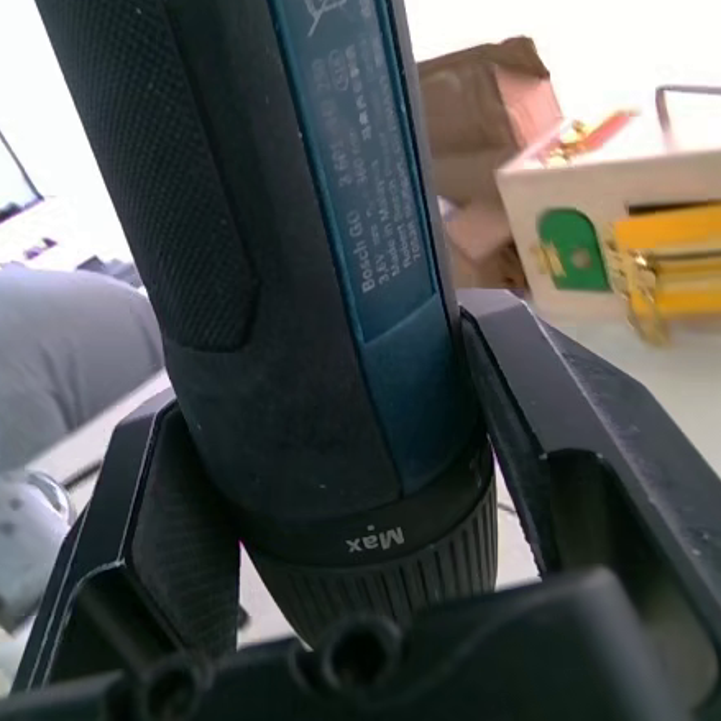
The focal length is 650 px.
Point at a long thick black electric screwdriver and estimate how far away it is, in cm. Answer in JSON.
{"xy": [238, 64], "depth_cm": 5.4}
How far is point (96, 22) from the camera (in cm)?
5.5
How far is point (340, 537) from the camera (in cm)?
7.6
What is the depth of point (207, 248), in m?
0.061
